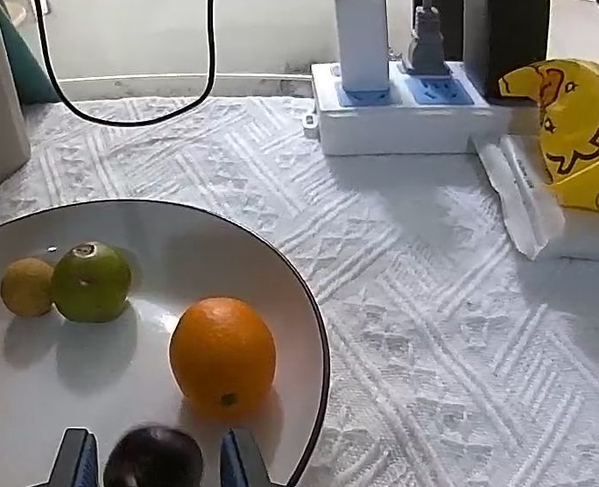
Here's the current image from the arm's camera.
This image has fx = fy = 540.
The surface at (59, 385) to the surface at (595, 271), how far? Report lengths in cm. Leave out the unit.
23.0
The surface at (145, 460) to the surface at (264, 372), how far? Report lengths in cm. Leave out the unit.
4.4
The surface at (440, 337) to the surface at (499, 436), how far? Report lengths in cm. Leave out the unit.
4.5
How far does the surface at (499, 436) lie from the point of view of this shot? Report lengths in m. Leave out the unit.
0.164
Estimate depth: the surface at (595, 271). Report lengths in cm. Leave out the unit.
22.0
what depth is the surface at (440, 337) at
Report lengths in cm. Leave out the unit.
19.7
